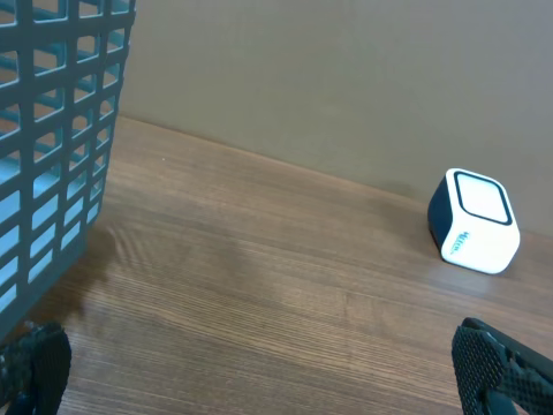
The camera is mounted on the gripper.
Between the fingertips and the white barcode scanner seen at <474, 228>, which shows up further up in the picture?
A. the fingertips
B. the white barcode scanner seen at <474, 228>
B
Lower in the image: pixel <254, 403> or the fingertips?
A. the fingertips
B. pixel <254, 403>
B
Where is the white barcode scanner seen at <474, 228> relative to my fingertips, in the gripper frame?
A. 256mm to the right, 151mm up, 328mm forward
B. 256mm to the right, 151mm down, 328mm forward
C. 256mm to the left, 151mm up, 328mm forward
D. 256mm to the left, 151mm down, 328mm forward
B
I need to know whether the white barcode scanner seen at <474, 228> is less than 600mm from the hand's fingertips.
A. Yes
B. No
A
